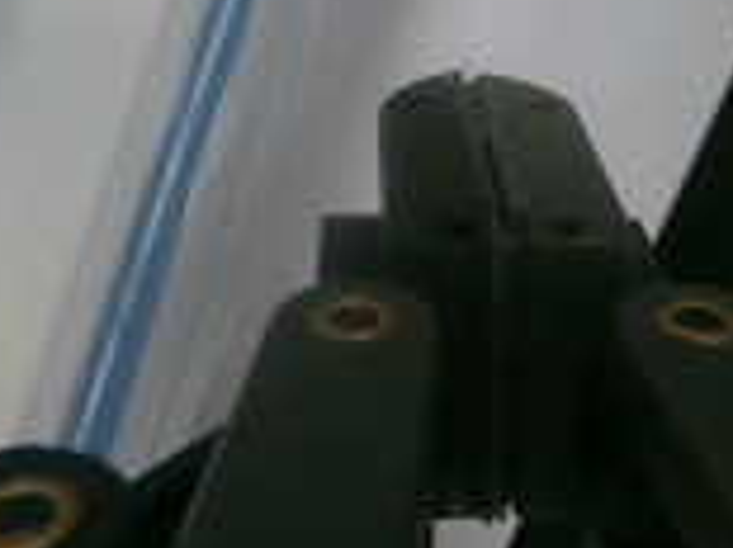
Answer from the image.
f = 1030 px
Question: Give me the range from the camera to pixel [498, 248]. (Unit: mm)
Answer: 88 millimeters

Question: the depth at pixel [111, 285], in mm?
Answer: 153 millimeters

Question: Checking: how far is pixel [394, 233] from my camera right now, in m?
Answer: 0.091 meters

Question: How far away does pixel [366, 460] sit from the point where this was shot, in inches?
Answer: 2.6 inches

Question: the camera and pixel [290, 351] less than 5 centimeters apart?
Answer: no

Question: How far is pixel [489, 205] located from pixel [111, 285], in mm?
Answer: 77 millimeters

